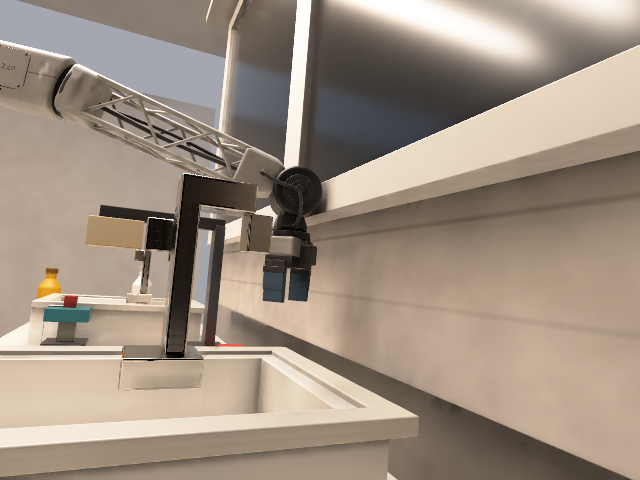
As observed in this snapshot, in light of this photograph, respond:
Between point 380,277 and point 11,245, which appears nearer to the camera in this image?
point 380,277

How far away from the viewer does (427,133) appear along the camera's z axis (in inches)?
21.31

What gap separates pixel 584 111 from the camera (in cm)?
33.4

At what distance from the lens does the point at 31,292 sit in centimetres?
349.2

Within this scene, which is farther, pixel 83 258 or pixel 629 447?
pixel 83 258

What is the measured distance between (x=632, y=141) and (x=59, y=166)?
4.150 m

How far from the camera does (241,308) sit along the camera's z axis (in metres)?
1.599

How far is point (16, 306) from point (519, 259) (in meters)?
4.031

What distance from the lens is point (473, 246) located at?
548mm

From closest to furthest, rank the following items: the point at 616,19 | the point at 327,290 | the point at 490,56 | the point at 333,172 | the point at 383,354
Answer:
the point at 616,19, the point at 490,56, the point at 383,354, the point at 333,172, the point at 327,290

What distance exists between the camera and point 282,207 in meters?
0.751

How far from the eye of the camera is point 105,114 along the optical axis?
3.793 meters

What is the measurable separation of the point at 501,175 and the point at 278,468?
1.144ft

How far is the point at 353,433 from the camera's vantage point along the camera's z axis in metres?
0.312

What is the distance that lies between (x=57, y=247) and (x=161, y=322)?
3006 mm

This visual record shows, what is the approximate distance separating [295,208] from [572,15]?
0.486m

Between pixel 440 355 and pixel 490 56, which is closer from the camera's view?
pixel 490 56

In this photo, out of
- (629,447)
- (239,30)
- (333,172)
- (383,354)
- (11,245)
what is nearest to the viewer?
(629,447)

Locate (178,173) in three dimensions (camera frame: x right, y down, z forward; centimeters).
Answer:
(-133.6, -62.8, 402.0)

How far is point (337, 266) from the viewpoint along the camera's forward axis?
0.899m

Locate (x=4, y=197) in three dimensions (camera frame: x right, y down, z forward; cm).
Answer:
(-256.0, -34.5, 345.4)

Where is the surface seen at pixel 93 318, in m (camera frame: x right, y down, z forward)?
(-0.585, 0.203, 1.100)

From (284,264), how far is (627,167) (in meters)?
0.494
